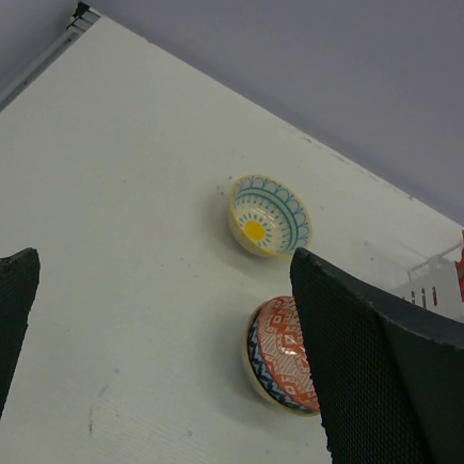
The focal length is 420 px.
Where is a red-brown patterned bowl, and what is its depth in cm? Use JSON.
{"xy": [283, 355], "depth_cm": 40.5}
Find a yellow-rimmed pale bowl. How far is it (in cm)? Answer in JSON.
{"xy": [269, 216], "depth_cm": 58.1}
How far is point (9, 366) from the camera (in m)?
0.13
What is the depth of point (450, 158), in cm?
73.3
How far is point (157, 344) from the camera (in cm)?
43.6
